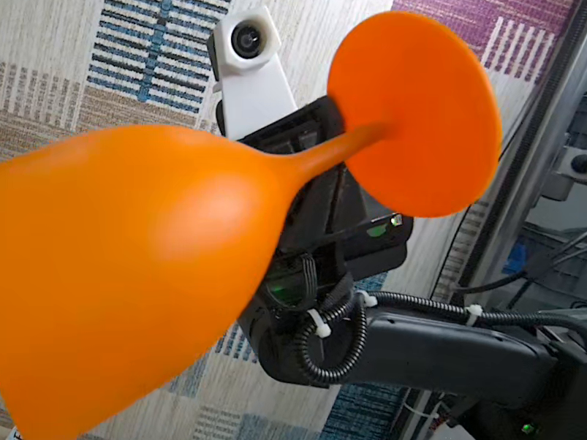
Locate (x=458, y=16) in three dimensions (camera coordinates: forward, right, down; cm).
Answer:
(74.5, 19.4, -24.7)

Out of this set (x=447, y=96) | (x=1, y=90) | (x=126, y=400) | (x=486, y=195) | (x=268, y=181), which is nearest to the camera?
(x=126, y=400)

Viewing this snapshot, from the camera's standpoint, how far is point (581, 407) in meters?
0.469

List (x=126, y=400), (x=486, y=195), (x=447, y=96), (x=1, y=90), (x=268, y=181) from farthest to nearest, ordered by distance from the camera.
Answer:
(x=486, y=195) > (x=1, y=90) > (x=447, y=96) > (x=268, y=181) > (x=126, y=400)

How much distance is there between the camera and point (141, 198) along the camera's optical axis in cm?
12.3

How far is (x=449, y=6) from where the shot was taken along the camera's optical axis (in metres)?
0.738

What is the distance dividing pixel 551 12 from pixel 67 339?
81.4cm

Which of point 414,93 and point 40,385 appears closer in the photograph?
point 40,385

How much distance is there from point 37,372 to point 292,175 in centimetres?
10.7

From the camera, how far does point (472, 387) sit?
1.496 ft

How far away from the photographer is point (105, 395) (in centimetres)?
12.0

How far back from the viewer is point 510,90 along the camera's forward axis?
2.609ft

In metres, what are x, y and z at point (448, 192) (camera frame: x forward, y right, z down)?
(0.208, 0.051, -0.010)

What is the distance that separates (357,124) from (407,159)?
0.027 m

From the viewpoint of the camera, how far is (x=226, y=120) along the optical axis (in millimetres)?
318

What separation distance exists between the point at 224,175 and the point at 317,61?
585mm

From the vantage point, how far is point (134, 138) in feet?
0.447

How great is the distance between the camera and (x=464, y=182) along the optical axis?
20.4cm

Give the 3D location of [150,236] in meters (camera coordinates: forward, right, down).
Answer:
(0.121, -0.036, 0.004)

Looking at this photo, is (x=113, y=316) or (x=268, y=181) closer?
(x=113, y=316)

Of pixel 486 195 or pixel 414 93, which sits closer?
pixel 414 93

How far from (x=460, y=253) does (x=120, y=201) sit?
0.761 m

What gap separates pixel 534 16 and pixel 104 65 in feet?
1.842
